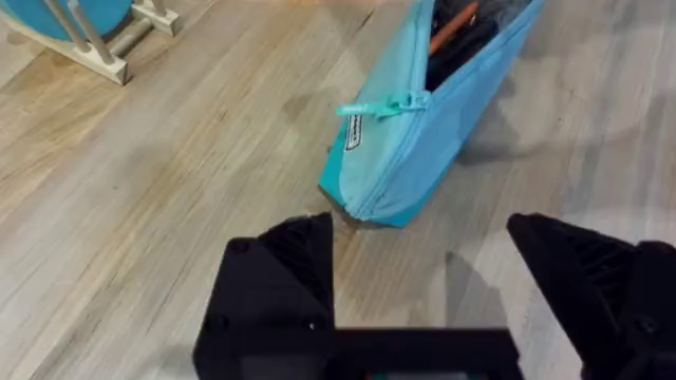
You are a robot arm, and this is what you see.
**Question:** Compute the depth of pixel (411, 345) in camera coordinates.
**Answer:** 9.8 centimeters

**Question:** Depth estimate for pixel (450, 124), please.
**Answer:** 25.9 centimeters

**Question:** Out of pixel (452, 108) and pixel (563, 151), which is closer in?
**Answer:** pixel (452, 108)

**Question:** Which is nearer to the camera, would you say: pixel (246, 70) or pixel (24, 214)?
**Answer:** pixel (24, 214)

**Question:** Measure the straight-line distance from pixel (563, 151) to pixel (450, 124).
**Answer:** 14.8 centimeters

**Question:** Please report the distance between the lens and pixel (205, 346).
**Answer:** 11.1 centimeters

**Question:** how far apart pixel (205, 346) and pixel (246, 70)
**Answer:** 28.6 centimeters

**Question:** How much is the distance from pixel (24, 214) to pixel (411, 345)?
**Answer:** 30.5 centimeters

